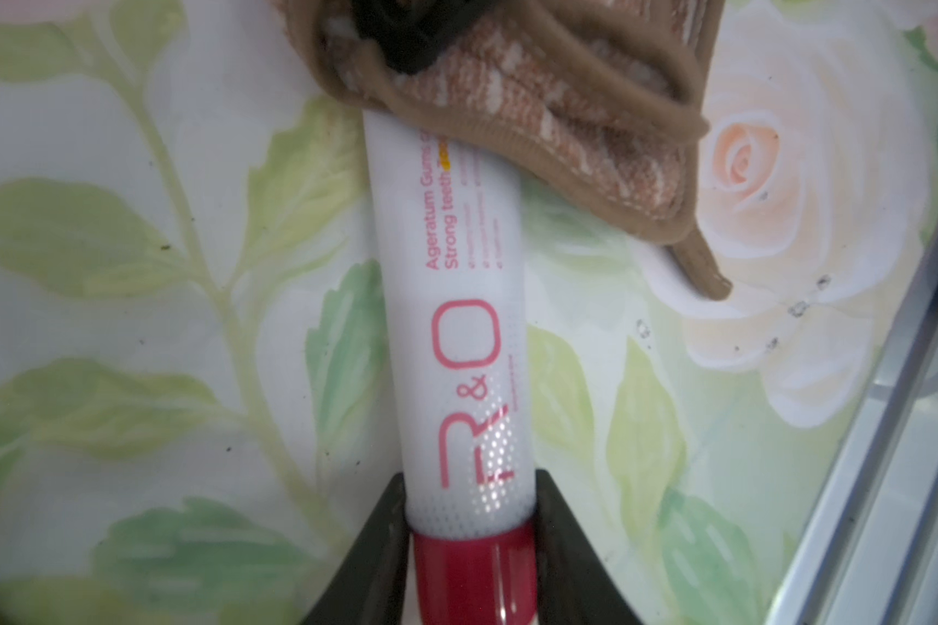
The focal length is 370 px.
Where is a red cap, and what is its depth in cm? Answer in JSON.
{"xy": [476, 578], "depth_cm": 7.7}
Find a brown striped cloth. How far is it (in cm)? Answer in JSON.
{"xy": [567, 83], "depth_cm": 8.4}
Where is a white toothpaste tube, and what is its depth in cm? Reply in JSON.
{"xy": [447, 199], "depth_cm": 8.6}
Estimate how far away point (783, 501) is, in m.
0.12
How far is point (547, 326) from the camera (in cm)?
10.8
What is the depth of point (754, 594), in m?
0.11
